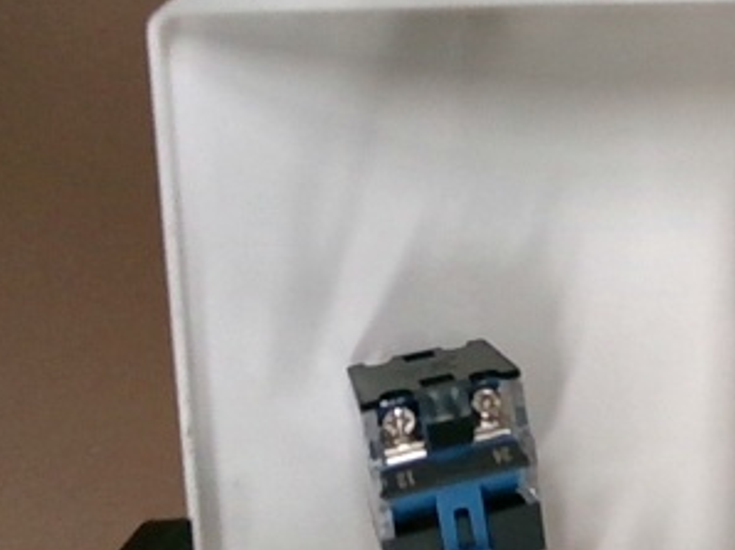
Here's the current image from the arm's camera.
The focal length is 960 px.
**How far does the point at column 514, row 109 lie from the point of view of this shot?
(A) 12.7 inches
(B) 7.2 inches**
B

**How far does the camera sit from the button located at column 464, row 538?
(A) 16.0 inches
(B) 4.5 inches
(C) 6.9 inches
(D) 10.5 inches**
C

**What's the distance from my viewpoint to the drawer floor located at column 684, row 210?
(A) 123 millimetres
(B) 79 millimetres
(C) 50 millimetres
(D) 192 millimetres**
D

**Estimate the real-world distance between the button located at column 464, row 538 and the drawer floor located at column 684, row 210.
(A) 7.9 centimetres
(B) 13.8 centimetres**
A

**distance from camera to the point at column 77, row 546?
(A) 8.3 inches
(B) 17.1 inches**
B

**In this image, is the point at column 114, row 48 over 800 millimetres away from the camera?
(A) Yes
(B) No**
B

